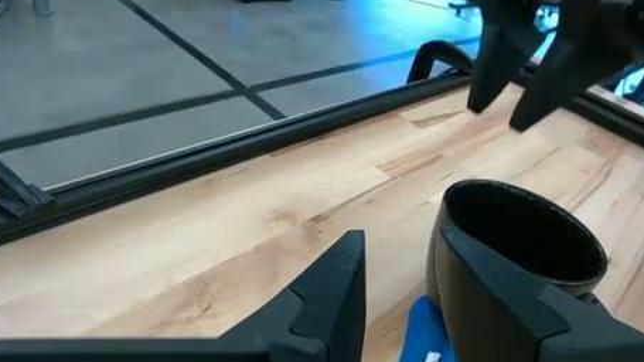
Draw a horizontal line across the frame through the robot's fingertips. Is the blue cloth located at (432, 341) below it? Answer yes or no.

Yes

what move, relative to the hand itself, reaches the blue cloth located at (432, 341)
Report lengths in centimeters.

Right: 4.1 cm, down: 16.4 cm and forward: 15.9 cm

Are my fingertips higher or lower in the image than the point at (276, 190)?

Lower

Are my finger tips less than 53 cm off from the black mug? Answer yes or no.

Yes

